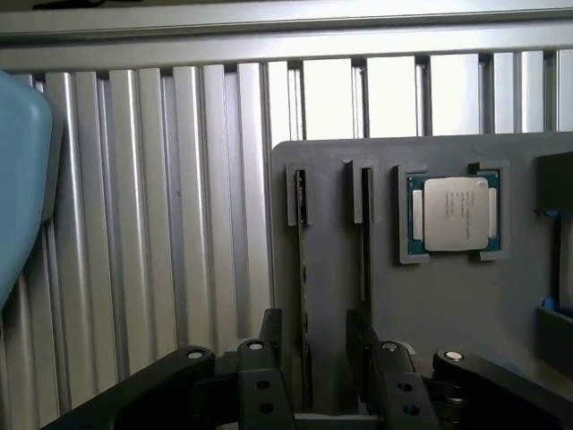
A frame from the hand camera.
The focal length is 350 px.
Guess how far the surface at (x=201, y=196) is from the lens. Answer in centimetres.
22.4 centimetres.
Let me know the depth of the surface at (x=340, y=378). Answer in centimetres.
21.9 centimetres.
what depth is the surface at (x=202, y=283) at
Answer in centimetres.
22.6 centimetres.
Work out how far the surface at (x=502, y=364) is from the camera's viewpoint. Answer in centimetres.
21.8 centimetres.
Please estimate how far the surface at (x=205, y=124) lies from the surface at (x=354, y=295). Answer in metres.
0.142 metres.
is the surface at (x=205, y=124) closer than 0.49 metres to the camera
Yes.
